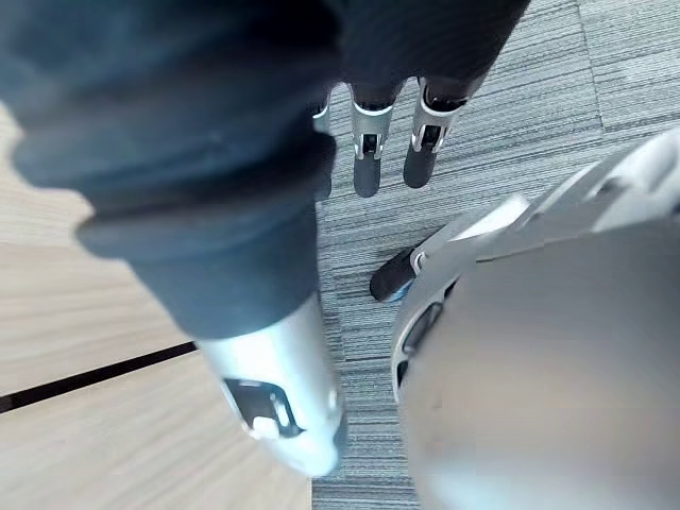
**So is point (x=627, y=430) further from the camera than 3 centimetres, would you say? Return a boolean.**
true

**Say the depth of point (x=613, y=119). No need to be exact. Say it as you would aloud.**
fifty-one centimetres

**Need depth of point (x=244, y=274) from the camera. No need to be exact. Say it as you would aloud.**
five centimetres

**Report the depth value at point (x=664, y=270). No need to be exact. Say it as you would aloud.**
eight centimetres

**Report the point-to-point distance between point (x=613, y=119) and point (x=244, y=274). No need to be exact. Say it as you would aloud.**
seventy-one centimetres

